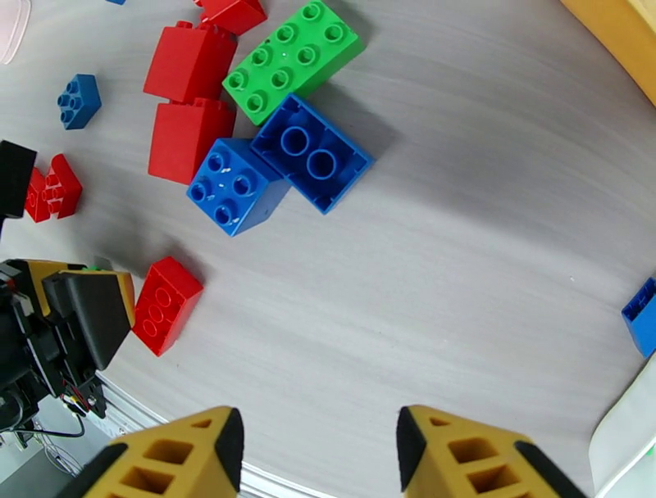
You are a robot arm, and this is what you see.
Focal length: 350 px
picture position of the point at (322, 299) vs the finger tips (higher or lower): higher
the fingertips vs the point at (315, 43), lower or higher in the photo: lower
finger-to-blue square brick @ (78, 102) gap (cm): 25.3
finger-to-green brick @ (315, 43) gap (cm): 14.6
